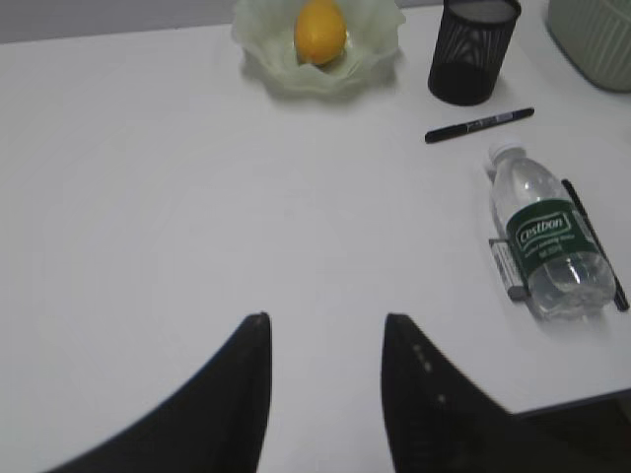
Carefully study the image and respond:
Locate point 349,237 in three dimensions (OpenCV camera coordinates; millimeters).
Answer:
(31, 16, 438)

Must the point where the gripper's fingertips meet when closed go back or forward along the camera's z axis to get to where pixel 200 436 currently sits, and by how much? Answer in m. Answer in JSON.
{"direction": "back", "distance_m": 0.051}

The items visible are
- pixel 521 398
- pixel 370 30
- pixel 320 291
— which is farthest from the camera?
pixel 370 30

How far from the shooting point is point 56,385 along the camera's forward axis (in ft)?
1.139

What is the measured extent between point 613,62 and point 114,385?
1.996ft

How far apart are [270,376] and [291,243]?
316 millimetres

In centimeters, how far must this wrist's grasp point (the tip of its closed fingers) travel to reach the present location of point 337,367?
25.2

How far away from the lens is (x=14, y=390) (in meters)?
0.345

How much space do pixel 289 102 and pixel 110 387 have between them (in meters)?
0.354

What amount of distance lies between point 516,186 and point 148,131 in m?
0.375

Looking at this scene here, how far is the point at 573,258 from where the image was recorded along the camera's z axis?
363 mm

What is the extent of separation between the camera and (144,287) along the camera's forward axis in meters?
0.401

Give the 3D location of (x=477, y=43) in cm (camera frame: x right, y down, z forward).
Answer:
(16.9, -18.4, 50.9)

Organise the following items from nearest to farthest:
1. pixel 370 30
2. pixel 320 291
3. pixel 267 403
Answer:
1. pixel 267 403
2. pixel 320 291
3. pixel 370 30

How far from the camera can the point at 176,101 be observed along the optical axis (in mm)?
560

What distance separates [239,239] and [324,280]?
0.287 ft

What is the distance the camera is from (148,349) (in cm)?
36.6

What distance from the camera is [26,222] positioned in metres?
0.443

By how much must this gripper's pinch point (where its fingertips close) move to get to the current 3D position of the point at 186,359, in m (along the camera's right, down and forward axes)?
(-0.098, 0.068, 0.242)

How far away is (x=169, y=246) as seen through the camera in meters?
0.427

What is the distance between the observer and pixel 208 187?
1.559 feet

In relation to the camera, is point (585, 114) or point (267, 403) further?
point (585, 114)

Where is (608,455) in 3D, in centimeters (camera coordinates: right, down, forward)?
(20.8, 16.7, 34.6)

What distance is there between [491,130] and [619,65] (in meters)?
0.174

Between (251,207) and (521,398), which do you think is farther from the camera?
(251,207)

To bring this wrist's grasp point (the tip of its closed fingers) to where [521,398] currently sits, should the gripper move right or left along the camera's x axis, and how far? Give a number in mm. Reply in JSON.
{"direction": "right", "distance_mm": 144}
